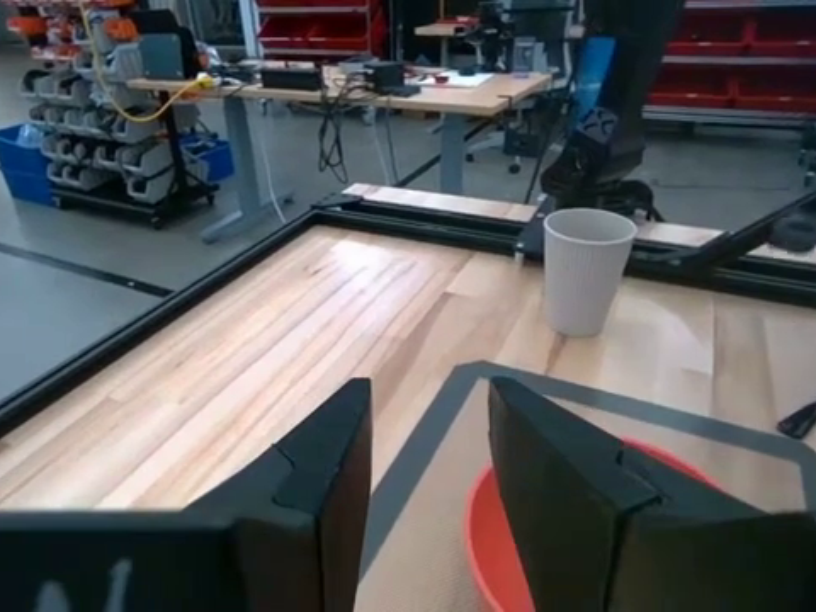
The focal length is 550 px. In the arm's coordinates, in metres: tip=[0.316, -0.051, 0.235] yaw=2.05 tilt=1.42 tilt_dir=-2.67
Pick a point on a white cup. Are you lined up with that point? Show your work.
White cup: at (585, 269)
Going straight down, the gripper lands: below the picture
Offset right in the picture ≈ 0.177 m
Offset up in the picture ≈ 0.377 m
Picture right, in the arm's axes = (cos(yaw), sin(yaw)) = (cos(2.05), sin(2.05)) = (-0.461, 0.887)
Picture up, in the arm's axes = (-sin(yaw), cos(yaw)) = (-0.887, -0.461)
Move = offset right × picture right + offset up × picture up = 0.177 × (-0.461, 0.887) + 0.377 × (-0.887, -0.461) = (-0.416, -0.017) m
Target = tip + move = (0.316, -0.051) + (-0.416, -0.017) = (-0.100, -0.068) m
Length of the move = √((-0.416)² + (-0.017)²) = 0.416 m
Lined up (within 0.02 m)? 0.416 ≥ 0.02, so no
